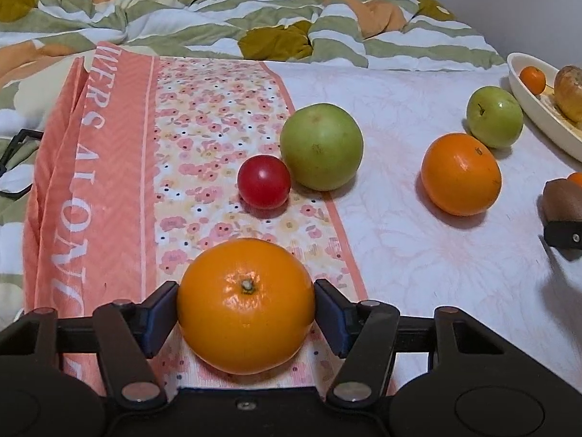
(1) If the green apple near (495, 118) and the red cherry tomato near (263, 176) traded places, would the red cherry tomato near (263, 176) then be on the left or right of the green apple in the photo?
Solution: Right.
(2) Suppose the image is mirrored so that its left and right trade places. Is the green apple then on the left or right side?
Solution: Left.
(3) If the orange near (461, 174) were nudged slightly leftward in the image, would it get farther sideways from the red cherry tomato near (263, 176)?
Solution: No.
